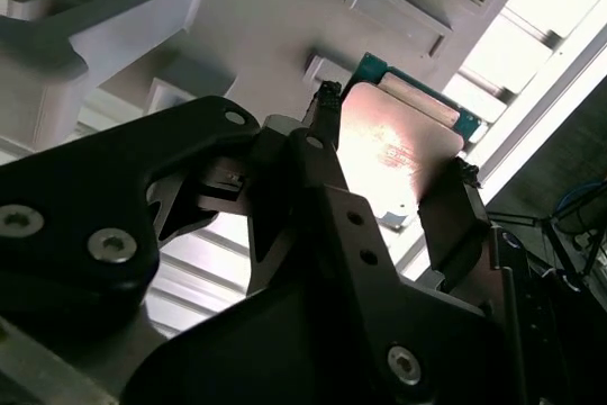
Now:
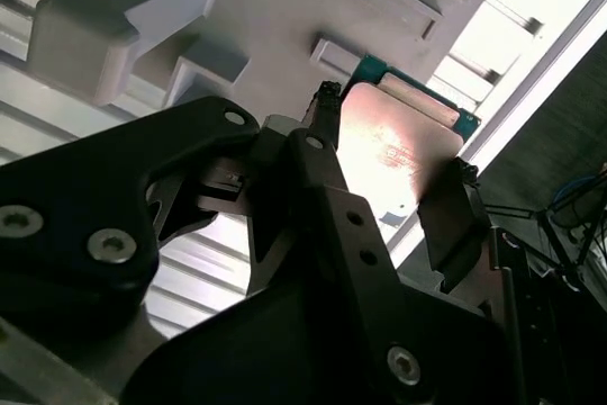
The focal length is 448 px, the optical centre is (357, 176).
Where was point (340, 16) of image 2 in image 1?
[336, 30]
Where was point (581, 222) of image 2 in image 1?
[586, 229]
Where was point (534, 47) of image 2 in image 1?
[552, 64]
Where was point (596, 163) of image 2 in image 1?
[601, 169]
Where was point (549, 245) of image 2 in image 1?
[553, 252]
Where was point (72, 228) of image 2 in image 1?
on the gripper
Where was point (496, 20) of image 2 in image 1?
[511, 34]
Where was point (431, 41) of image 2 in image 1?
[439, 58]
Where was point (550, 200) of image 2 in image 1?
[554, 207]
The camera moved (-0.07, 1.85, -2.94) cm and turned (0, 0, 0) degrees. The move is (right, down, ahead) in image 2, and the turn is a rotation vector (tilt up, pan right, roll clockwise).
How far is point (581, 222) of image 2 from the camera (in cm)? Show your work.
In image 1: (586, 229)
Lens distortion: small
Without the rotation = (586, 229) rotated by (0, 0, 0) degrees = (586, 229)
Parallax in y = 229 − 222 = 7 px, too small to triangulate
Estimated depth ≈ 134.7 cm
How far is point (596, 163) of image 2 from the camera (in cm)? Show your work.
In image 1: (601, 169)
Lens distortion: small
Without the rotation = (601, 169) rotated by (0, 0, 0) degrees = (601, 169)
Parallax in y = 169 − 163 = 6 px, too small to triangulate
Estimated depth ≈ 130.8 cm
